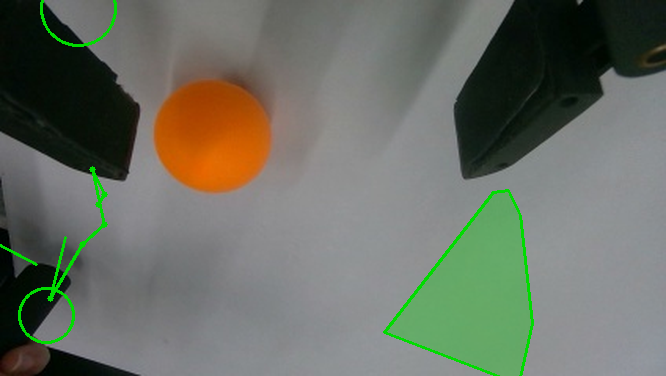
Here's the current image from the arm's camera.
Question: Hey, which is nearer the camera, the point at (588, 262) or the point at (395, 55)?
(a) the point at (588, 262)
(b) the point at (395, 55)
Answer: (b)

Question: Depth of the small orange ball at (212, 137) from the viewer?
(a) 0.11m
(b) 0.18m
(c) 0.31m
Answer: (a)

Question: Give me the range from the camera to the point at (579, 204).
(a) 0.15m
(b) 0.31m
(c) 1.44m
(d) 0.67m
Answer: (a)

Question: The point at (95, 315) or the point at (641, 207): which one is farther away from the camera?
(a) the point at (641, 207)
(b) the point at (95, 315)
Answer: (b)

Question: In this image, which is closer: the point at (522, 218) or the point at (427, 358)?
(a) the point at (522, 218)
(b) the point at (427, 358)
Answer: (a)

